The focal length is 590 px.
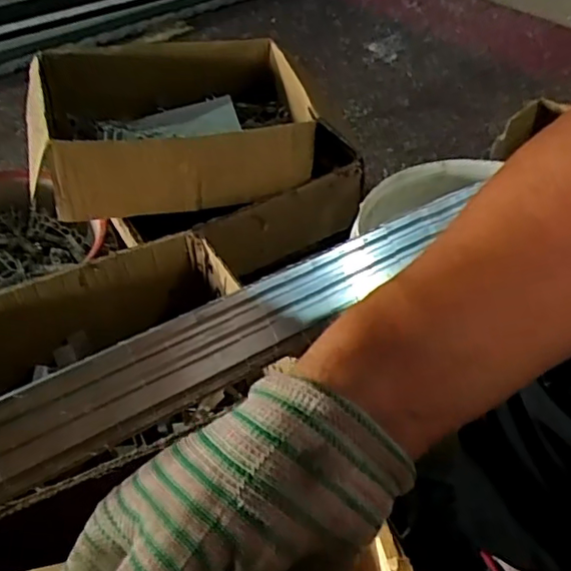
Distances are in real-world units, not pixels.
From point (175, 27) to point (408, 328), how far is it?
197.3 centimetres

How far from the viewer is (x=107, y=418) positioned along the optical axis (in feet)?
1.404

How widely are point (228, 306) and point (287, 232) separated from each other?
1.575 ft

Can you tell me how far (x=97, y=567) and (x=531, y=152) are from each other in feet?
0.803

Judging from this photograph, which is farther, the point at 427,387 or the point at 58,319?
the point at 58,319

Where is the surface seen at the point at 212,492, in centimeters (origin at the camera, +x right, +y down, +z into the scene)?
(-2.2, 6.3, 17.9)

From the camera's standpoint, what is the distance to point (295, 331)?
19.19 inches

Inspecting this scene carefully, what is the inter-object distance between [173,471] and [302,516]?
0.145ft

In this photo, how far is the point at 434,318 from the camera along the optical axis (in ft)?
0.755

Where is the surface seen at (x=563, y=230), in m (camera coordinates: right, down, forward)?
(0.114, -0.022, 0.243)

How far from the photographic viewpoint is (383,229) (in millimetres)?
528

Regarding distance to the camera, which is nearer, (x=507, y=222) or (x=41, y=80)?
(x=507, y=222)

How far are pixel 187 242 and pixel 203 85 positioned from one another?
0.358 metres

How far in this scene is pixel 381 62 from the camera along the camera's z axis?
5.578 ft

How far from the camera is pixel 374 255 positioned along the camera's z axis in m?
0.522

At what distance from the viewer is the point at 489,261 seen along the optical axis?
0.795 ft

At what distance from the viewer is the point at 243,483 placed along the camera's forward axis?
18.1 centimetres

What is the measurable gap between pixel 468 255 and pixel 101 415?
0.296m

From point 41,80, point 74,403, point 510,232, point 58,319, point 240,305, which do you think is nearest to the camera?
point 510,232

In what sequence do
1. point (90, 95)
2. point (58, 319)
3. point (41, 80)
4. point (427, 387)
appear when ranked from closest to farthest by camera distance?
point (427, 387), point (58, 319), point (41, 80), point (90, 95)

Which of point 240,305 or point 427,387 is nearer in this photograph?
point 427,387

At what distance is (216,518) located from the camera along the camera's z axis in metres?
0.175

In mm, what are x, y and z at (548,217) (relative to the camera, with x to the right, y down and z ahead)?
(109, -28, 246)
